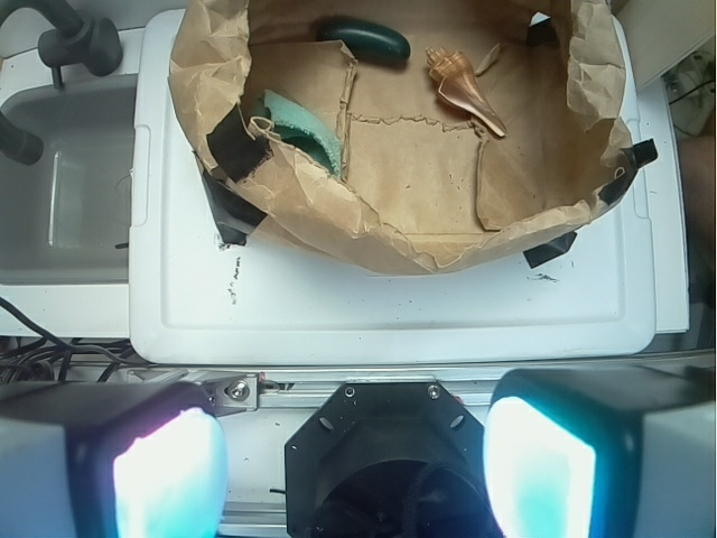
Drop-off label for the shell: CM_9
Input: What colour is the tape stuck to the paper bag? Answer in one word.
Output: Black
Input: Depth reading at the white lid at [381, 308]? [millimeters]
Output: 285 millimetres
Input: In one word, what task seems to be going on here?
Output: Picking
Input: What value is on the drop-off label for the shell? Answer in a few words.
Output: CM_9
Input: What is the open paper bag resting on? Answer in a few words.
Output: A white plastic lid
